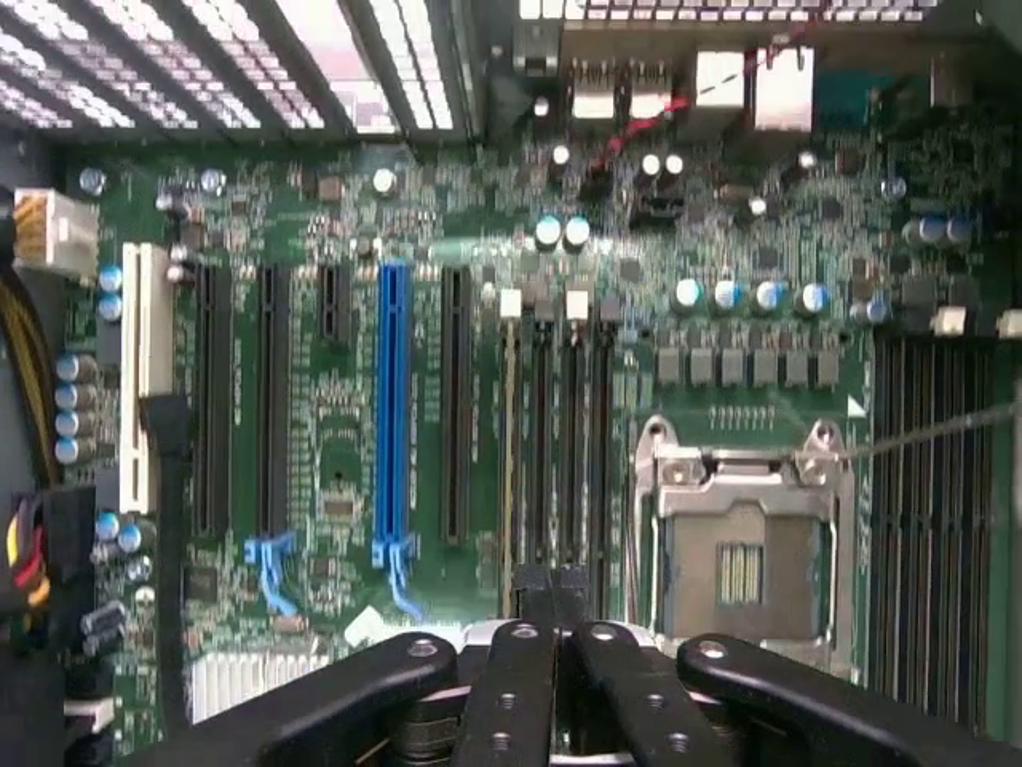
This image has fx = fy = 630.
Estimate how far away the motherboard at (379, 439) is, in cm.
20.9
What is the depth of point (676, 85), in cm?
19.6
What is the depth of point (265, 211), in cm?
21.2
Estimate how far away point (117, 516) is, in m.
0.21
